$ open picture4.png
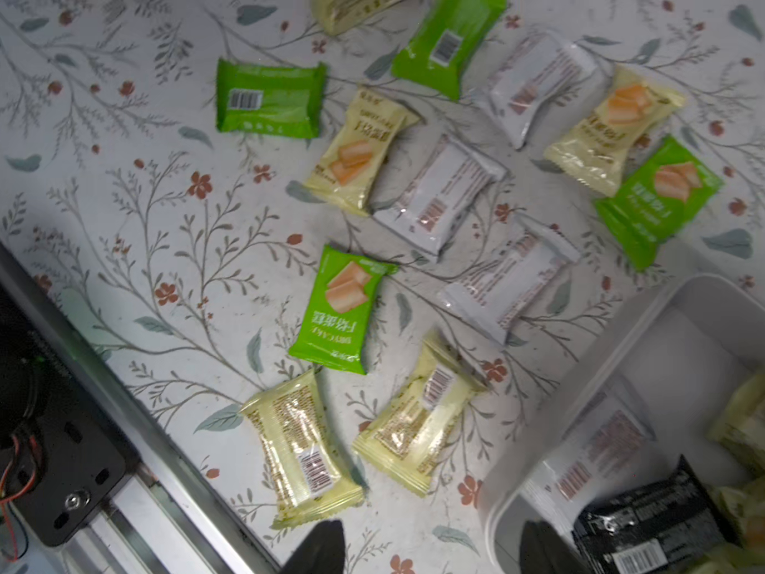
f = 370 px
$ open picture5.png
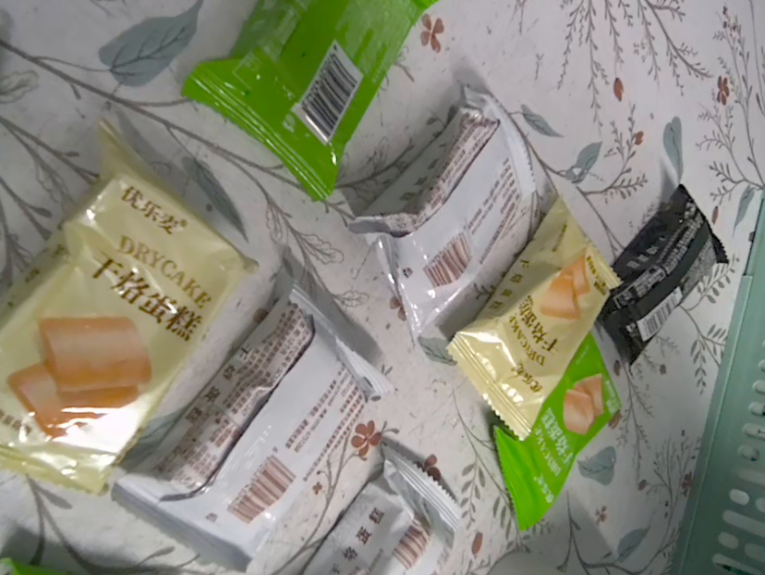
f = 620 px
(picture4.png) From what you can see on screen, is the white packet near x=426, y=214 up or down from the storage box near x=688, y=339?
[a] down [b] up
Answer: [b]
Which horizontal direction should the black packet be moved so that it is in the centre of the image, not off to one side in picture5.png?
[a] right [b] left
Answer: [b]
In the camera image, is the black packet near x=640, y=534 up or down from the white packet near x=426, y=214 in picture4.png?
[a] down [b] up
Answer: [a]
